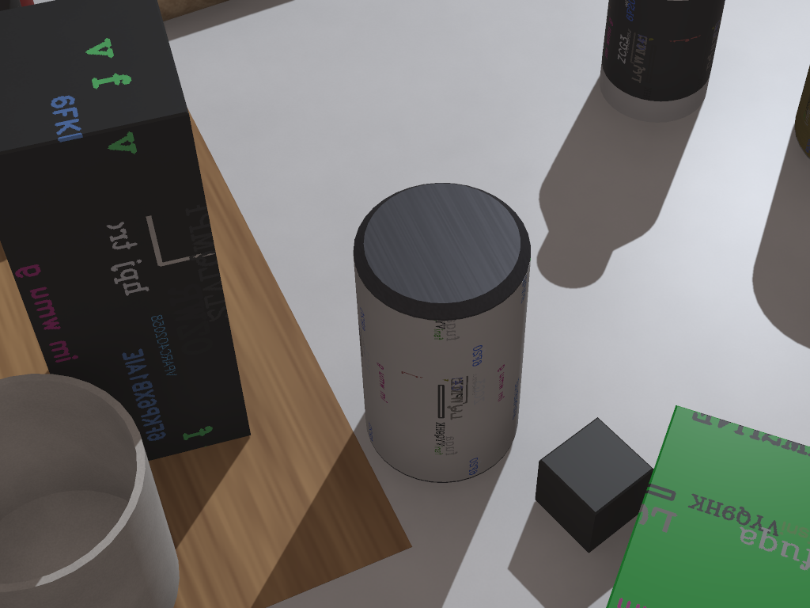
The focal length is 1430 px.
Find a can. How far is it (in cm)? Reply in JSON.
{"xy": [441, 328], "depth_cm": 51.8}
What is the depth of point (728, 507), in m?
0.498
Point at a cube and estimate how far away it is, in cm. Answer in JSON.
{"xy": [592, 484], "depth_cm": 56.8}
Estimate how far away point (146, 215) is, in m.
0.500
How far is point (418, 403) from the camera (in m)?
0.558
